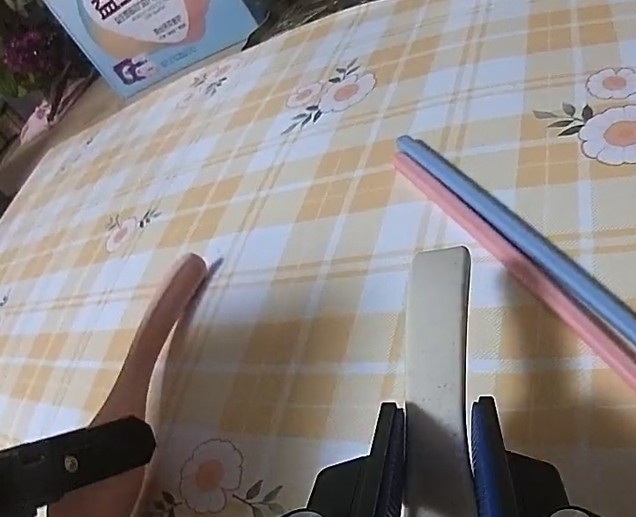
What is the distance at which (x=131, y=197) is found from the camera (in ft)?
1.283

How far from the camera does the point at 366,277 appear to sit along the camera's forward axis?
210 millimetres

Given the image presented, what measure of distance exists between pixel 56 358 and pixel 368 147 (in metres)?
0.225

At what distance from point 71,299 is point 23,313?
0.078 m

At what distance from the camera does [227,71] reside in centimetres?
46.2

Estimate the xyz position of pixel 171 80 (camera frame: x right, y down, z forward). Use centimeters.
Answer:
(-19.5, -22.5, 65.7)

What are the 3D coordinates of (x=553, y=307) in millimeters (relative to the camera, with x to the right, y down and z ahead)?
(72, 15, 155)

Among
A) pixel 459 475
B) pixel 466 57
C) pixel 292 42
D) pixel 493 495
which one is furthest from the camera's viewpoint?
pixel 292 42

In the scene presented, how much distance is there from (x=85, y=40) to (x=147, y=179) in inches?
16.15

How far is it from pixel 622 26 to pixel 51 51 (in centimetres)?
102.6

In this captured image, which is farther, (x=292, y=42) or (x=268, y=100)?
(x=292, y=42)

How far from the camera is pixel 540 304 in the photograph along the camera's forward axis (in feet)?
0.529

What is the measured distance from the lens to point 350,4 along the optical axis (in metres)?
0.508

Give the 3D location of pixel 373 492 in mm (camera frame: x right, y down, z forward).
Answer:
(8, 38, 83)

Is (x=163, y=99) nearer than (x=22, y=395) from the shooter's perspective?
No

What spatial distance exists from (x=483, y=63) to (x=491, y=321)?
16.4cm

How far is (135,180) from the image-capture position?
40.7 cm

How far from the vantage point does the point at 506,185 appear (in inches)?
7.99

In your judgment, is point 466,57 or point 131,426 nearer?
point 131,426

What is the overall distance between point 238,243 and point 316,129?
0.085m

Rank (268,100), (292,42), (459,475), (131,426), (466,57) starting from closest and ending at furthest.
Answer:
(459,475)
(131,426)
(466,57)
(268,100)
(292,42)

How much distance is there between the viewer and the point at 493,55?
26.9 cm

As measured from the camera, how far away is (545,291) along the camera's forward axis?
15.9 cm
